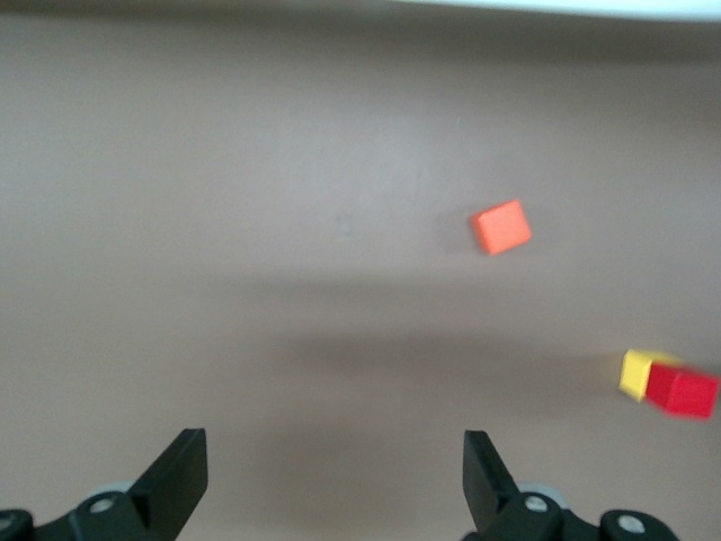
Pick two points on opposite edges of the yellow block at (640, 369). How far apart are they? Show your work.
Real size ≈ 7.5 cm
Endpoints: (620, 389), (661, 350)
Apparent size = √((661 − 620)² + (389 − 350)²) = 57 px
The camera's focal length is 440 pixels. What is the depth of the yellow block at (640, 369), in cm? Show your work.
Distance = focal length × real size ÷ apparent size = 440 × 7.5 ÷ 57 = 57.9 cm
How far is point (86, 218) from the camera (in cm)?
56.5
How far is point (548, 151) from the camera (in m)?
0.546
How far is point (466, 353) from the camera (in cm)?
58.5
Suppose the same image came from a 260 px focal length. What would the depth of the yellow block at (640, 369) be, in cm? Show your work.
Distance = focal length × real size ÷ apparent size = 260 × 7.5 ÷ 57 = 34.2 cm
